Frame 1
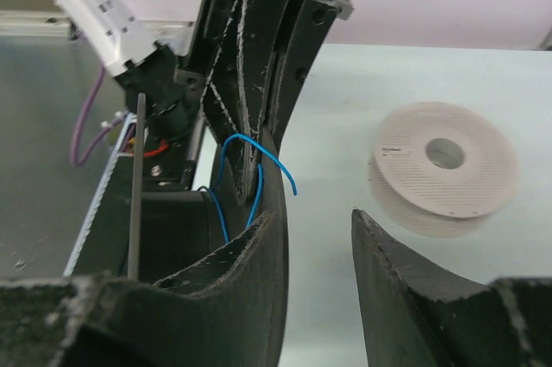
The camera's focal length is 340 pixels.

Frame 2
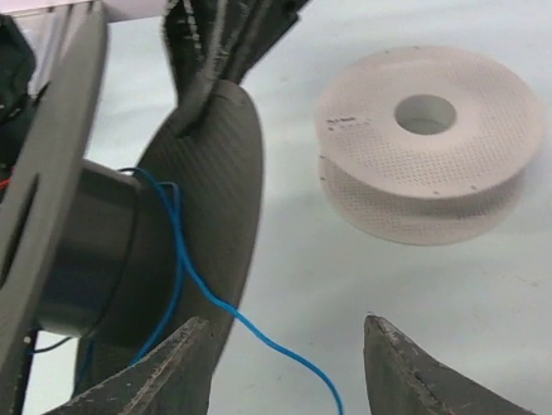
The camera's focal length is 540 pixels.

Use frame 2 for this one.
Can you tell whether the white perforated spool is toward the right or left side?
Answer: right
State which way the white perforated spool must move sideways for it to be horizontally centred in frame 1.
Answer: left
